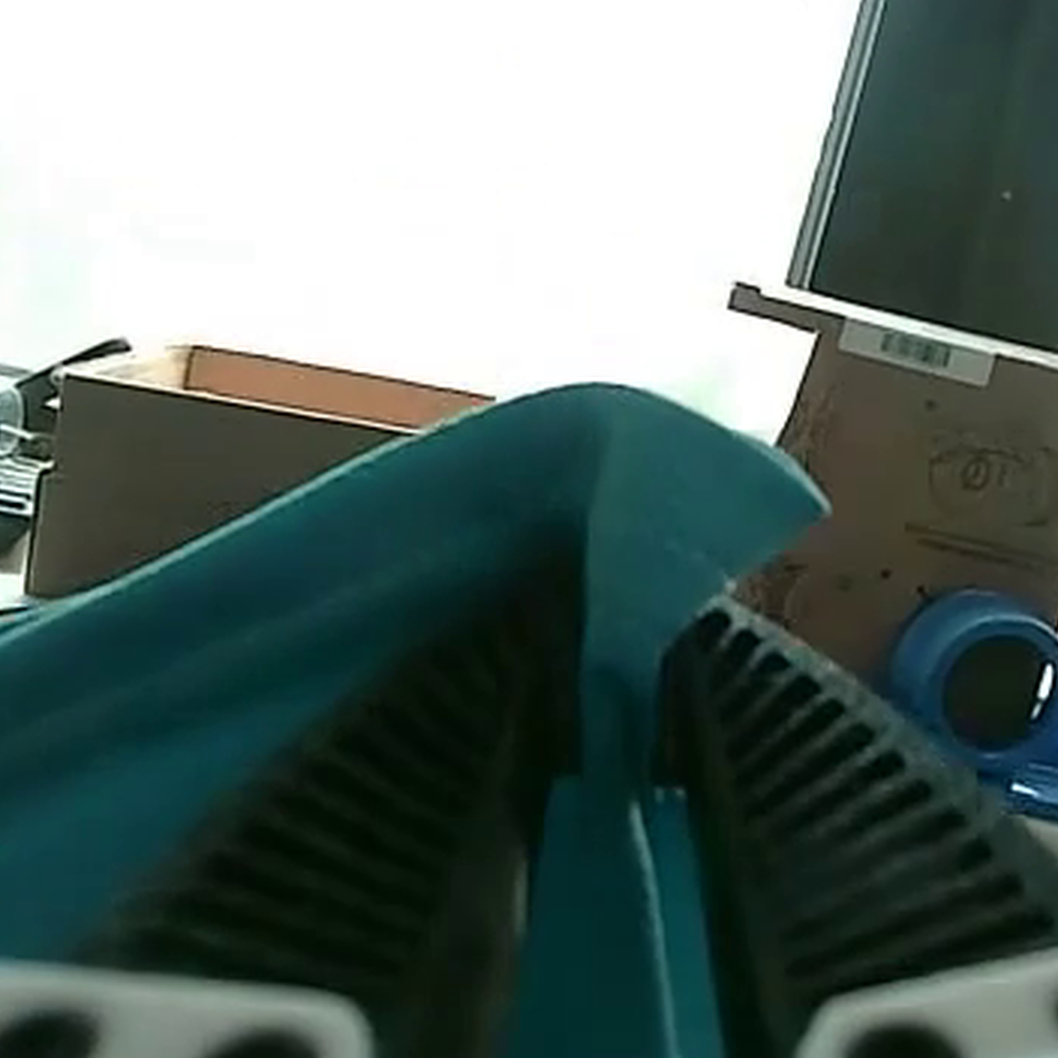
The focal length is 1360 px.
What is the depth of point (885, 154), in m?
0.81
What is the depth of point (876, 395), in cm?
66.0
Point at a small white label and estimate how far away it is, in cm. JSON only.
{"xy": [879, 344], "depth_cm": 65.8}
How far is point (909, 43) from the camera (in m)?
0.81
